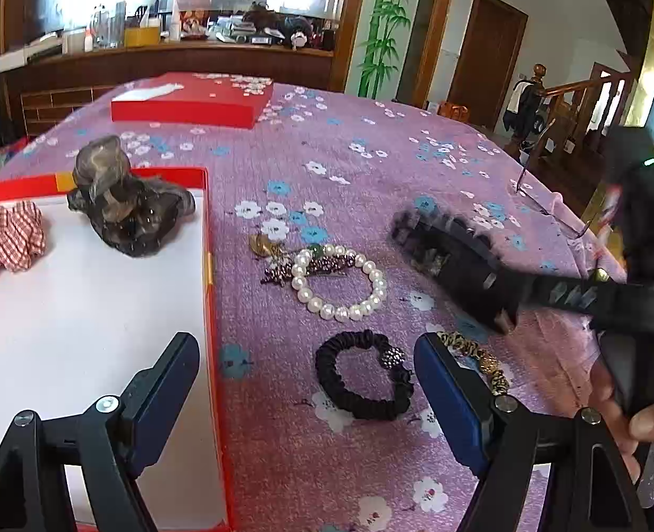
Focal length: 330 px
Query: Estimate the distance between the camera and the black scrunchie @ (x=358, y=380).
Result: 17.4 cm
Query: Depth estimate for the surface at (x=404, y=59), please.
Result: 88.7 cm
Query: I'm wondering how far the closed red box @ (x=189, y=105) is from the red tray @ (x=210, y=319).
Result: 37.4 cm
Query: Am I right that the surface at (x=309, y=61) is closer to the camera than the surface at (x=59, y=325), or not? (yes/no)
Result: no
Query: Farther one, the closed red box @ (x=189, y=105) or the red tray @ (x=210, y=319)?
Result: the closed red box
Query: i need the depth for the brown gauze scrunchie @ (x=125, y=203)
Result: 17.0 cm
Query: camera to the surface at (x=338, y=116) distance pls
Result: 55.0 cm
